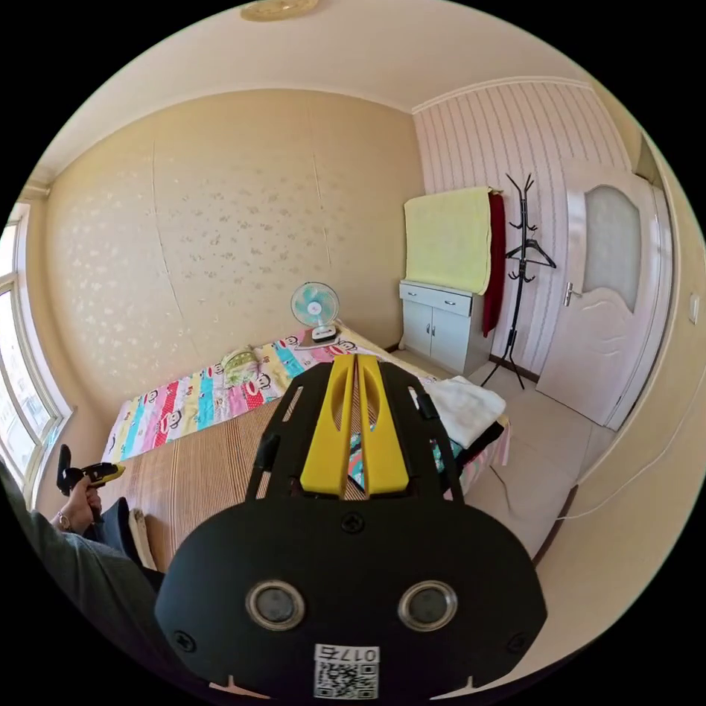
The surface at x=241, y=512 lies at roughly 0.04 m from the camera.
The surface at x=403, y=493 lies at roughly 0.06 m from the camera.
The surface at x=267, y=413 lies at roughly 0.89 m from the camera.
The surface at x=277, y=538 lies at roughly 0.04 m from the camera.
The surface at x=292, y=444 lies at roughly 0.07 m from the camera.
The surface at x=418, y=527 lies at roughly 0.04 m from the camera.
